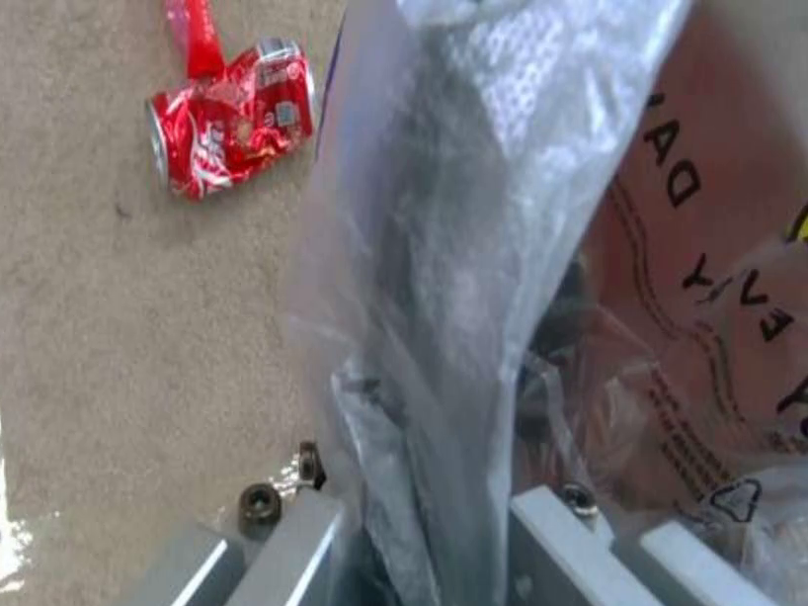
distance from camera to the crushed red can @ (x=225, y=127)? Around 37.8 centimetres.
